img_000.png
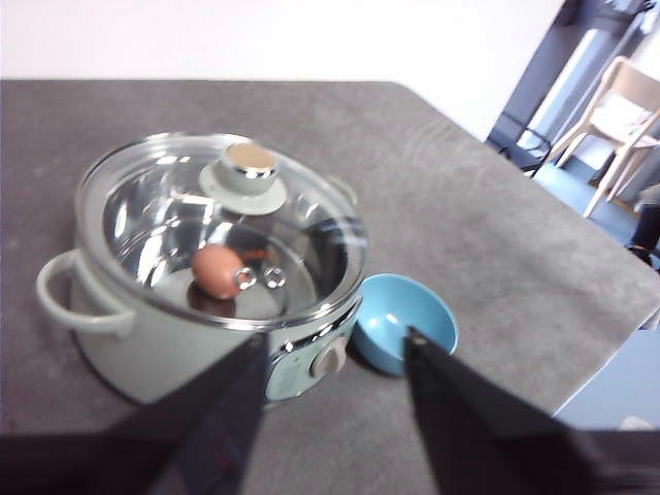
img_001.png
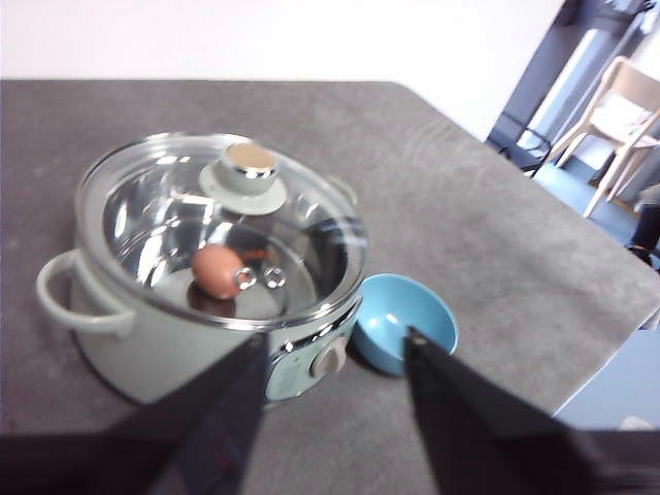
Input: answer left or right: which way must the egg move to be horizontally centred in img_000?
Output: right
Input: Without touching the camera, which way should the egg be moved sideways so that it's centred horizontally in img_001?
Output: right
